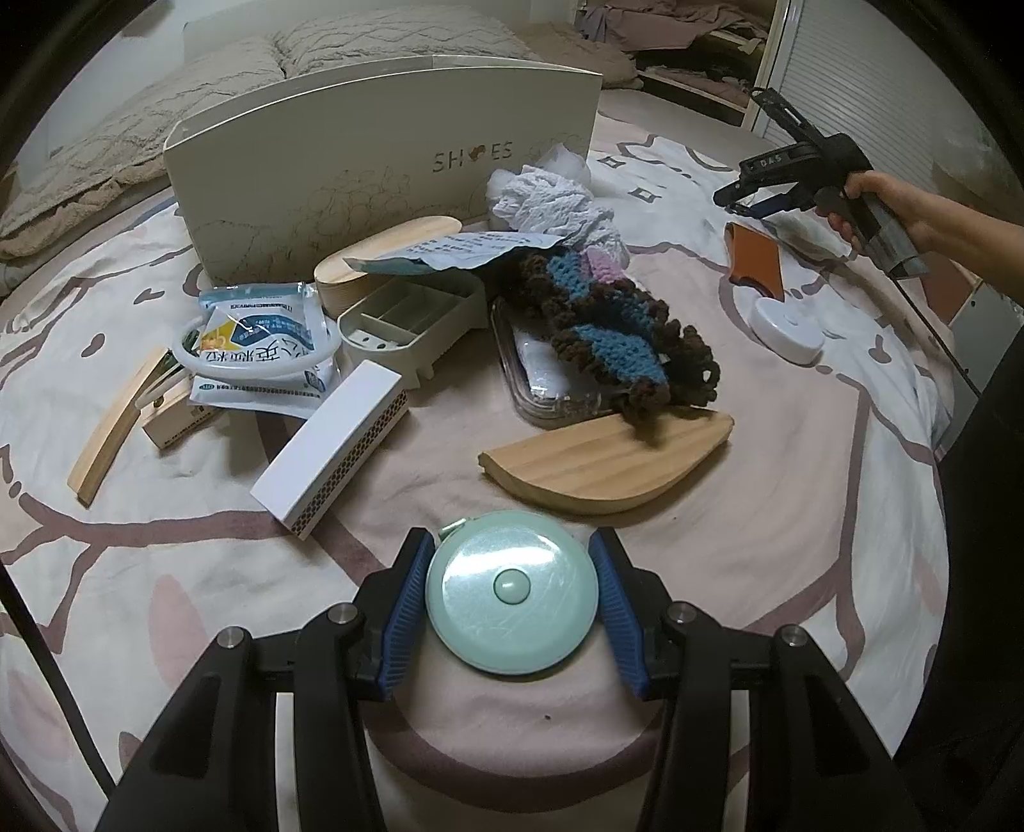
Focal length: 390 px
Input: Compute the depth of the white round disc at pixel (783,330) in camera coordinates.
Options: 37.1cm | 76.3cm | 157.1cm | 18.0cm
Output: 18.0cm
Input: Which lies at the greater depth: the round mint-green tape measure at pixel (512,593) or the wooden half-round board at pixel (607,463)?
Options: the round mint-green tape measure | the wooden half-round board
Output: the wooden half-round board
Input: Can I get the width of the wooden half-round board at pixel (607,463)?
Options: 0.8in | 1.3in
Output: 1.3in
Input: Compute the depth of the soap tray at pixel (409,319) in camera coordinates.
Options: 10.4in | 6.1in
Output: 6.1in
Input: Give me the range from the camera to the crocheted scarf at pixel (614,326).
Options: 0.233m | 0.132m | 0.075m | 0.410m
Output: 0.132m
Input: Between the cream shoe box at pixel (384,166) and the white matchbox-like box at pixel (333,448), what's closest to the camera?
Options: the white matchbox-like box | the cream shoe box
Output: the white matchbox-like box
